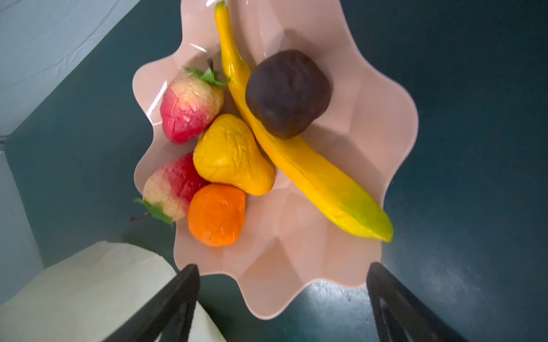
Is the pink dish at x=370, y=133 more than 30 cm from where the picture was taken?
nope
Report the depth difference of the surface at x=56, y=142 with respect to the surface at x=269, y=112. Answer in cm.
about 27.5 cm
How much is the distance from the pink dish at x=370, y=133 to the surface at x=149, y=91 (cm)?
about 20.7 cm
How much depth separates the surface at x=433, y=68 from the surface at x=239, y=254 (cm)?
about 5.4 cm
depth of the surface at x=223, y=143
Answer in cm.
about 16.3 cm
In the actual world, the surface at x=367, y=69 is how far from the surface at x=433, y=68 (cm)?
about 7.0 cm
Camera-to-surface at x=149, y=91 range (cm)?
about 19.0 cm
